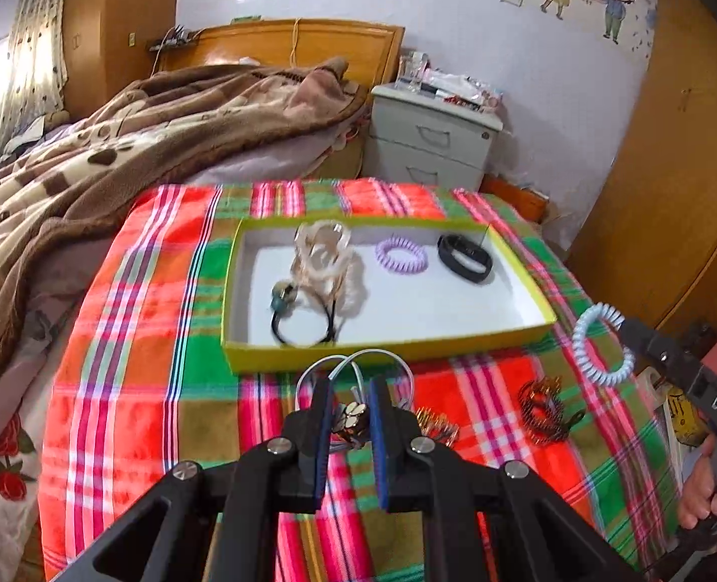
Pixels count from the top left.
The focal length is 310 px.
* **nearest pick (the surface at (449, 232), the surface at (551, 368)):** the surface at (551, 368)
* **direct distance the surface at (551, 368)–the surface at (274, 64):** 1562 mm
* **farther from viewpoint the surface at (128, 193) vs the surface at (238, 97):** the surface at (238, 97)
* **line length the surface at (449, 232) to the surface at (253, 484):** 327 mm
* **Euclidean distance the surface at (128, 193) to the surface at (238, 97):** 689 mm
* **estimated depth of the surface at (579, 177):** 1074 mm
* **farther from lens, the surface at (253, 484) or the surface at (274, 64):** the surface at (274, 64)
